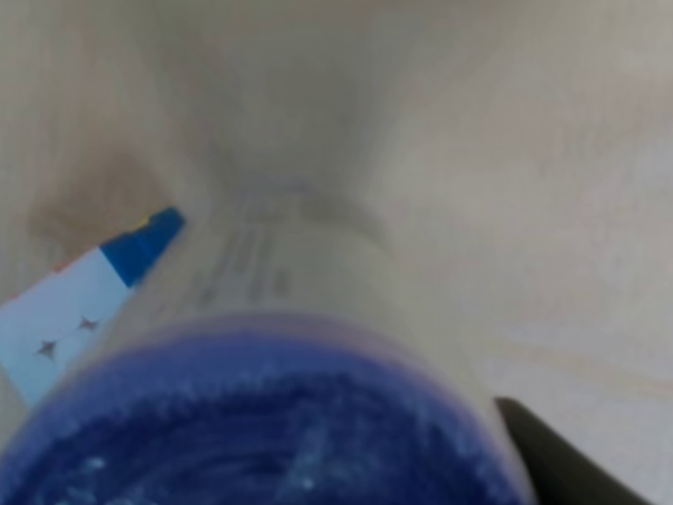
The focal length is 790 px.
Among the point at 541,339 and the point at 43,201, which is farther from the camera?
the point at 43,201

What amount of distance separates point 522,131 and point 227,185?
0.362 ft

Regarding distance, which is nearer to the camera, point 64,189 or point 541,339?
point 541,339

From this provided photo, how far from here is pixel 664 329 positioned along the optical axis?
0.843 feet

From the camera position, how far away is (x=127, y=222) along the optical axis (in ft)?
1.045

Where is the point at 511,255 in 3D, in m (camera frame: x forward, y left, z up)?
(0.269, -0.060, -0.001)

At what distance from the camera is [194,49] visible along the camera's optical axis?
0.293 metres

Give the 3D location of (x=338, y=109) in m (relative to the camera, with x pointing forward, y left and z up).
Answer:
(0.279, -0.001, 0.050)

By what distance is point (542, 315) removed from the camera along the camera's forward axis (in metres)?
0.270

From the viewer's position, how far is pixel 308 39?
278 millimetres

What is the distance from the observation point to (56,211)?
1.077ft

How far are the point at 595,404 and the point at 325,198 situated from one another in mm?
118

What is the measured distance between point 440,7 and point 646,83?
0.069m

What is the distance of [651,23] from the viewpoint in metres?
0.240

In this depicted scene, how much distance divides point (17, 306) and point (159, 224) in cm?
5.7

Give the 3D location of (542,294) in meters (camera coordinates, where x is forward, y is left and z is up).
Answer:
(0.268, -0.070, -0.014)

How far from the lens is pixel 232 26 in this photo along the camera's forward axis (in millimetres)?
286

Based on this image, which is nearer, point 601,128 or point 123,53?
point 601,128

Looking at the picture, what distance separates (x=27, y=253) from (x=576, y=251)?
0.222 meters

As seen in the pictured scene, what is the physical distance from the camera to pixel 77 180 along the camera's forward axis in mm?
322
